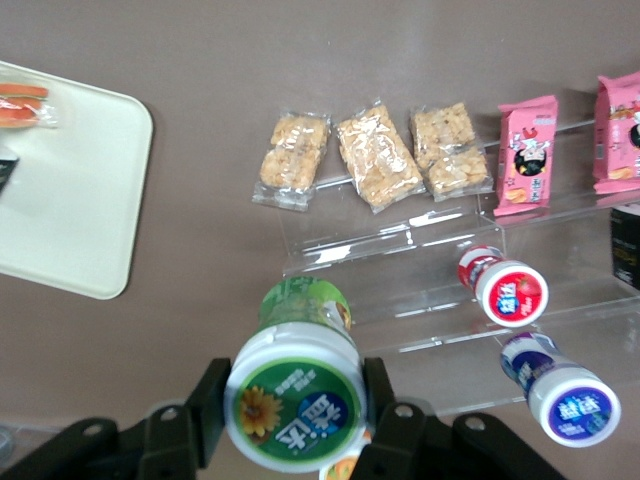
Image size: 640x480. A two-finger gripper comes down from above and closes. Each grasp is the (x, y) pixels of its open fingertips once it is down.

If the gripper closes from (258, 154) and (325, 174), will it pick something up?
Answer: Yes

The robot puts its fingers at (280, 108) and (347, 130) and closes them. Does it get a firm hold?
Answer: No

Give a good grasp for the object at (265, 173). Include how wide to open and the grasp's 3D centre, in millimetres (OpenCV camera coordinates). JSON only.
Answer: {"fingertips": [[259, 149], [328, 169]], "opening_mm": 85, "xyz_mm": [-36, -96, 458]}

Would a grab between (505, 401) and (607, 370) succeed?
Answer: Yes

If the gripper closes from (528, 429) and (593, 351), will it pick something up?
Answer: Yes

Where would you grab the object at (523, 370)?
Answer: [[518, 419], [597, 359]]

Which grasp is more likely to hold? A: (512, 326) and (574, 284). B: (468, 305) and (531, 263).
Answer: B

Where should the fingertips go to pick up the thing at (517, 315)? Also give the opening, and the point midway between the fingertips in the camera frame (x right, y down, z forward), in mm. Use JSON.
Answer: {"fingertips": [[455, 307], [548, 275]], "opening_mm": 88, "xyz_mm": [163, 47, 353]}

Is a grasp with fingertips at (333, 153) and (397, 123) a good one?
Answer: Yes

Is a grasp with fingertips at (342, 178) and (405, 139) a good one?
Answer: Yes

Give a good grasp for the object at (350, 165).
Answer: [[349, 191], [408, 140]]

